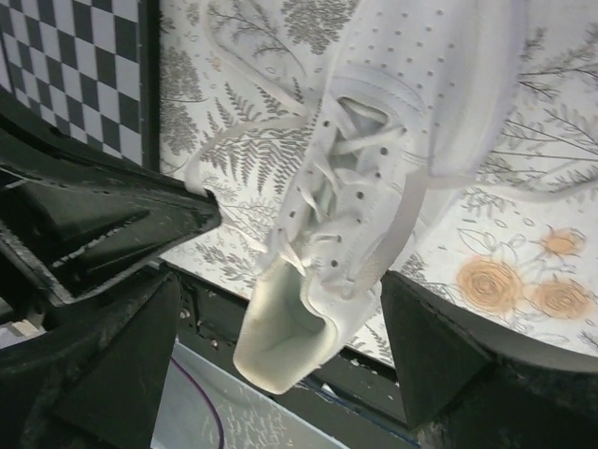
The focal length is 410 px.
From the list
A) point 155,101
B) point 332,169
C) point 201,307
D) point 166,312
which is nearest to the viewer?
point 166,312

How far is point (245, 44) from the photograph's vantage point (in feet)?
1.054

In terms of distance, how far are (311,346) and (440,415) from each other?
185 mm

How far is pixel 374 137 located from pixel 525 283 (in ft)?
0.486

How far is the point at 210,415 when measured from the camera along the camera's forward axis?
0.594 metres

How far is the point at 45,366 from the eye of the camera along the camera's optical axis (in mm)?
65

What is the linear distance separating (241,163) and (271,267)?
164 mm

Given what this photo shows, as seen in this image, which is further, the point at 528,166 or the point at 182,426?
the point at 182,426

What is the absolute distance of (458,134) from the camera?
0.688 ft

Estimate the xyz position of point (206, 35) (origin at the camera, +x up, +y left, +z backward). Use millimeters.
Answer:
(161, 78, -340)

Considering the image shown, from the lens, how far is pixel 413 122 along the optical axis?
0.202 metres

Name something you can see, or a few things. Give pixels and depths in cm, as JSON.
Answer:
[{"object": "shoe", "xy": [279, 309], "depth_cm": 27.4}]

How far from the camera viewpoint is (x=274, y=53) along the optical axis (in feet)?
1.016

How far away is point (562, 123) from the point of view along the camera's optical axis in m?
0.223

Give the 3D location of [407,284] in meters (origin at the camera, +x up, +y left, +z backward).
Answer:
(-0.019, -0.034, -0.127)

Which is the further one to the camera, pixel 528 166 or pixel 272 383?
pixel 272 383

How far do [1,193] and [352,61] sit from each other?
173 millimetres

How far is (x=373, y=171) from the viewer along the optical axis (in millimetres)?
213
